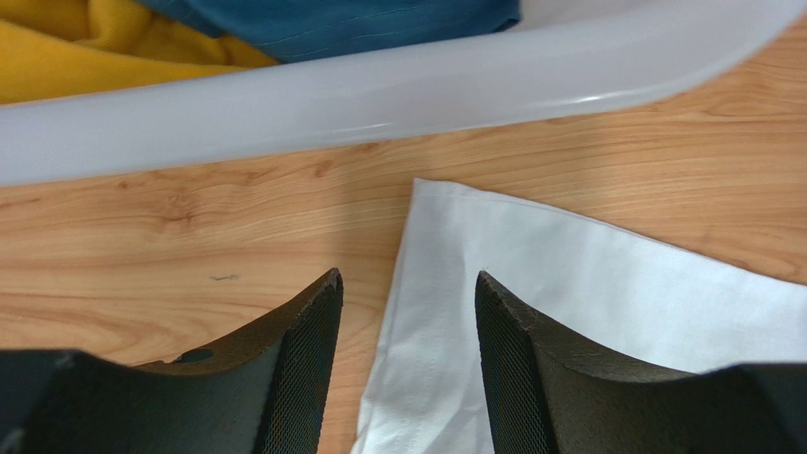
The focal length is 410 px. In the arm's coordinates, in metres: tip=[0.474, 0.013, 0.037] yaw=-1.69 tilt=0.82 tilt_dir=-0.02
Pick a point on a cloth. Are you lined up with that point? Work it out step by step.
Cloth: pixel (688, 313)
Spot straight below the gripper: (413, 272)
Gap right in the image ≈ 0.111 m
Gap up in the image ≈ -0.014 m
Image right, in the arm's axes = (cos(yaw), sin(yaw)) = (cos(-1.69), sin(-1.69)) = (-0.119, -0.993)
Image up, in the arm's axes = (-sin(yaw), cos(yaw)) = (0.993, -0.119)
Move = gap right * image right + gap up * image up = 0.111 * (-0.119, -0.993) + (-0.014) * (0.993, -0.119) = (-0.027, -0.109) m
Target = tip + move = (0.474, 0.013) + (-0.027, -0.109) = (0.447, -0.096) m
Distance to move = sqrt((-0.027)^2 + (-0.109)^2) = 0.112 m
Lined up (within 0.02 m)? 0.112 >= 0.02, so no
